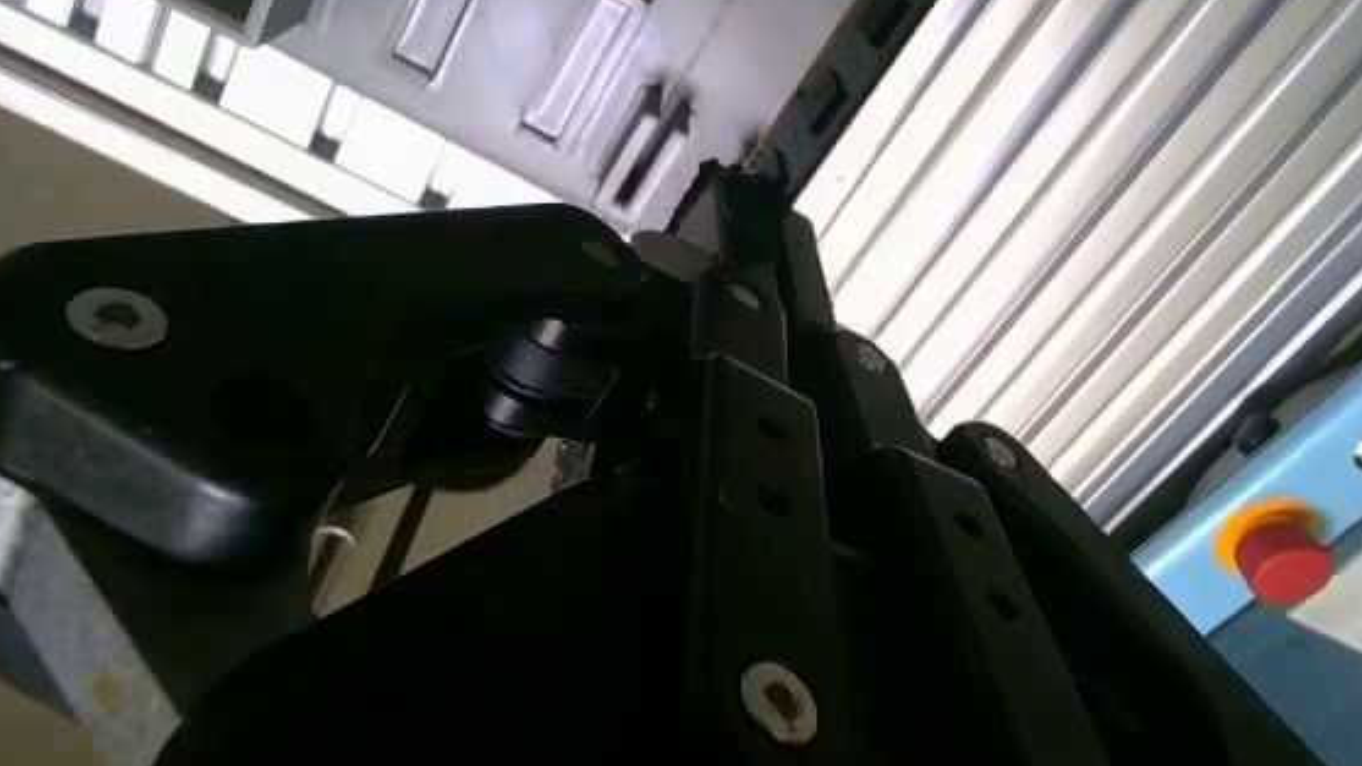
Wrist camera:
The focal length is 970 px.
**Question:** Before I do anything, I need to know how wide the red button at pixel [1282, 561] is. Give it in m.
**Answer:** 0.03 m

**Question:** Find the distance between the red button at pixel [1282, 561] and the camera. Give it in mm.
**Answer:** 327 mm

